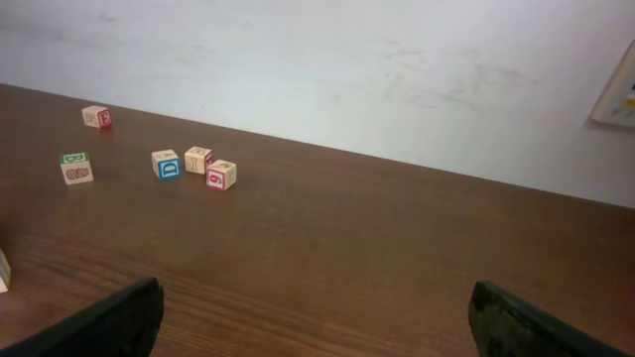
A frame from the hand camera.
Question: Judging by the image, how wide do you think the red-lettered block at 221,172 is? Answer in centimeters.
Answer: 4 cm

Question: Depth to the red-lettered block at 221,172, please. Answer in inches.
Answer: 18 in

